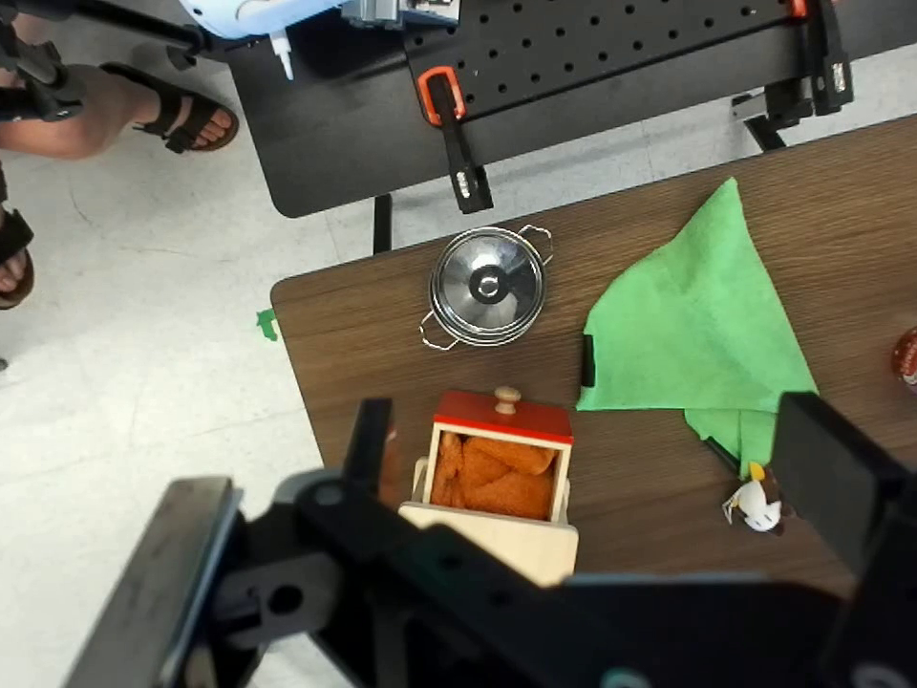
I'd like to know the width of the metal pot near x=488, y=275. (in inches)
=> 4.1
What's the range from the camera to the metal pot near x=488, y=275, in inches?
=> 24.2
